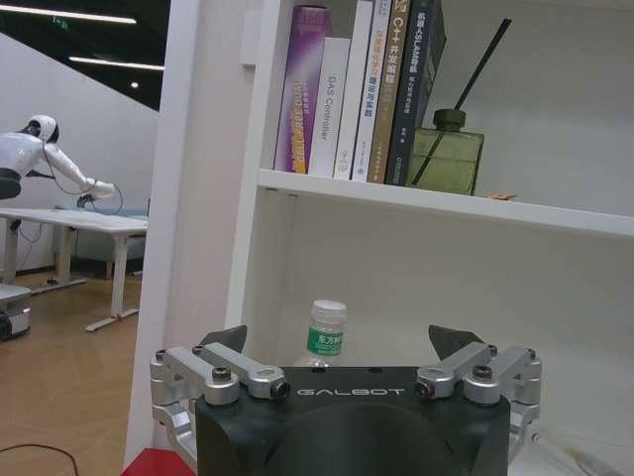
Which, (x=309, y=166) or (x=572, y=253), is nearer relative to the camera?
(x=309, y=166)

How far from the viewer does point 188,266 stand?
69.8 centimetres

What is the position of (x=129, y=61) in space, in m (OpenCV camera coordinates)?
(-2.291, -2.199, 4.720)

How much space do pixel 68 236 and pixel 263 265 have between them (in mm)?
3699

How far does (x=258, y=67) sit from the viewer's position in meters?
0.409

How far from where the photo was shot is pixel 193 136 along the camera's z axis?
679 mm

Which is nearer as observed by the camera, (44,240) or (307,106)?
(307,106)

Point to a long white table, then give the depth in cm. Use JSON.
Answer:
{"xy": [70, 222], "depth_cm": 275.1}

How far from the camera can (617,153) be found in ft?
1.936

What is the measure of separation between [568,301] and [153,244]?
2.302 ft

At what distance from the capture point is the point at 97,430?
164.3cm

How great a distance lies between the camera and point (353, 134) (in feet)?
1.492

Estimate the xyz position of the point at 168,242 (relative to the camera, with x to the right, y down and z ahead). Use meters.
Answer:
(-0.262, 0.000, 0.688)

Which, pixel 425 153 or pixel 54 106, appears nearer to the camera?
pixel 425 153

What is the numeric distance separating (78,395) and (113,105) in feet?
12.016

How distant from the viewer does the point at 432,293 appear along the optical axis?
0.639m

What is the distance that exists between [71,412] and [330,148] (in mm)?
1915

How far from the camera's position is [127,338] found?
263.4 cm
